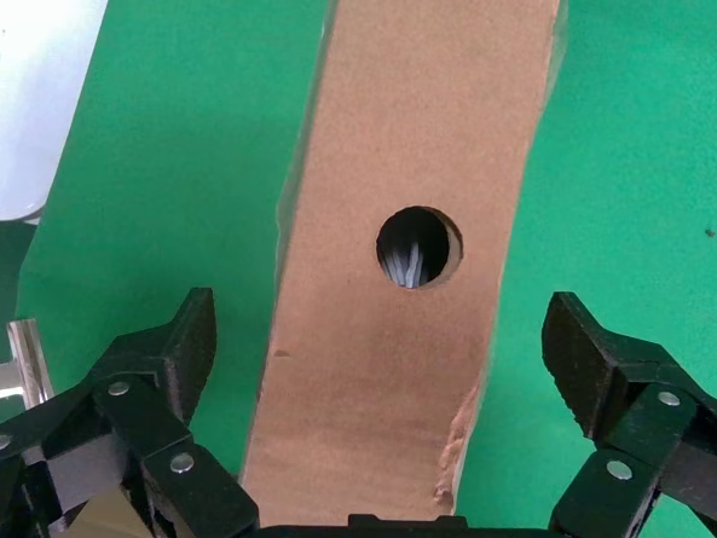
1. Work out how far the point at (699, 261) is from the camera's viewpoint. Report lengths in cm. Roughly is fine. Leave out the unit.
33
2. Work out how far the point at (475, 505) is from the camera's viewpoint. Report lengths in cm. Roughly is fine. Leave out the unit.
35
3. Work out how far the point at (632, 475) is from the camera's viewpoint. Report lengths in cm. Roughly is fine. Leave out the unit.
8
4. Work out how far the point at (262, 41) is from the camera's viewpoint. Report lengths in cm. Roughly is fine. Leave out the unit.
34
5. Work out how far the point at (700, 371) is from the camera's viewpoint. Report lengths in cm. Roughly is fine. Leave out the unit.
33
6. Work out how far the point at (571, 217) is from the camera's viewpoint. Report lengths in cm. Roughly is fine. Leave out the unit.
34
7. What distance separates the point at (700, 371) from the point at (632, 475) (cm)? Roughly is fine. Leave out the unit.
31
